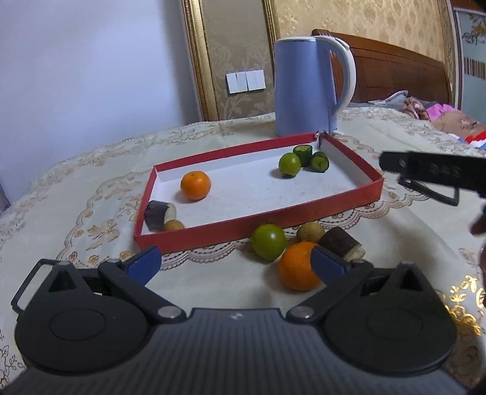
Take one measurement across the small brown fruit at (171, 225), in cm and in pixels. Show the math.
Physical span ≈ 2.2 cm
Endpoints: (164, 226), (183, 224)
Apparent span = √((183 − 164)² + (226 − 224)²) = 19 px
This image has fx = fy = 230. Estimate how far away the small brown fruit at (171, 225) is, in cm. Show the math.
Distance = focal length × physical span / apparent span = 230 × 2.2 / 19 = 26.6 cm
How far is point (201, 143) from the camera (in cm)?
54.2
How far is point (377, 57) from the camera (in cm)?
99.4
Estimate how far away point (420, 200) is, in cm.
24.9
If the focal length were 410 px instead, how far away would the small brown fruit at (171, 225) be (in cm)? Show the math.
Distance = focal length × physical span / apparent span = 410 × 2.2 / 19 = 47.5 cm
